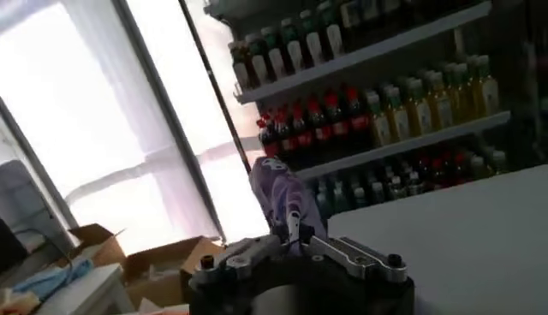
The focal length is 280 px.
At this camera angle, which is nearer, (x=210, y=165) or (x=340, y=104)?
(x=340, y=104)

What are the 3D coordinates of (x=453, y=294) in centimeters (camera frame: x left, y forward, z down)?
(-22.4, 34.9, 16.6)

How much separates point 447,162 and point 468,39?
1.830 feet

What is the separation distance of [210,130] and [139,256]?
45.16 inches

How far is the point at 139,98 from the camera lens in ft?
6.067

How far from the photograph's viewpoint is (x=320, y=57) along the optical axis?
102.5 cm

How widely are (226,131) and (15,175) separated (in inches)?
64.69

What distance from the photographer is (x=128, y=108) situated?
1.886 metres

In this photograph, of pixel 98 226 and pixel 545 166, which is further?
pixel 98 226

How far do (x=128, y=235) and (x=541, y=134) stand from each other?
98.83 inches

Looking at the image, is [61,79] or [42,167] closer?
[61,79]

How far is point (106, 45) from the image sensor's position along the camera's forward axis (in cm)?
176.5

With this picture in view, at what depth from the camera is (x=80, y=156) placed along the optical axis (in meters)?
2.064

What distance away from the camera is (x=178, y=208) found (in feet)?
6.871

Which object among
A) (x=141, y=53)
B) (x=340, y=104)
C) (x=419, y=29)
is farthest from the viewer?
(x=141, y=53)

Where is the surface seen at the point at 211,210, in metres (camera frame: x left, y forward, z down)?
(0.453, 2.034, 0.352)

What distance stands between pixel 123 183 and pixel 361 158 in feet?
5.829

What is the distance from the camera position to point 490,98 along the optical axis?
95.5 cm

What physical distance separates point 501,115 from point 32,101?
2695mm

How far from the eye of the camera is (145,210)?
2135 millimetres

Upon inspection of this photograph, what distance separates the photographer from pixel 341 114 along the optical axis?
105.9 cm

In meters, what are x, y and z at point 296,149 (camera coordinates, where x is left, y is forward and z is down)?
(-0.090, 1.126, -0.050)

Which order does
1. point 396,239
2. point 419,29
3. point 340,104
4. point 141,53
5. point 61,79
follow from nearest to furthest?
point 396,239
point 419,29
point 340,104
point 141,53
point 61,79
